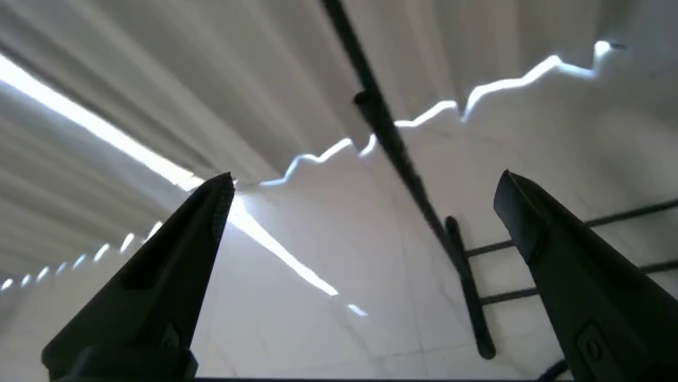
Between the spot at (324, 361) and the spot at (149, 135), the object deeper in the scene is the spot at (149, 135).
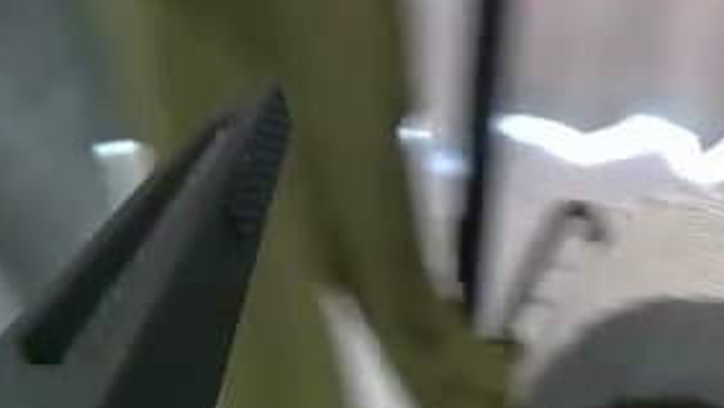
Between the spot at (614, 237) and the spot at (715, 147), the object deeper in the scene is the spot at (715, 147).
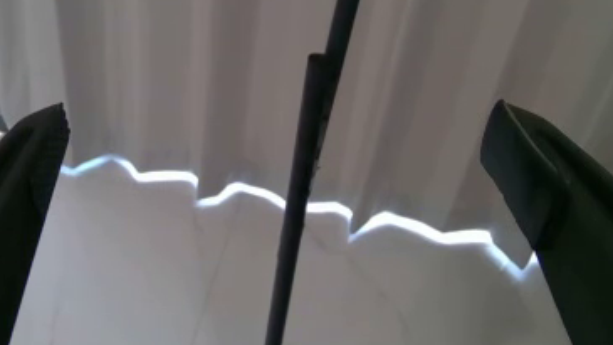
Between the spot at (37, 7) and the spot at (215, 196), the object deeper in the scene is the spot at (215, 196).
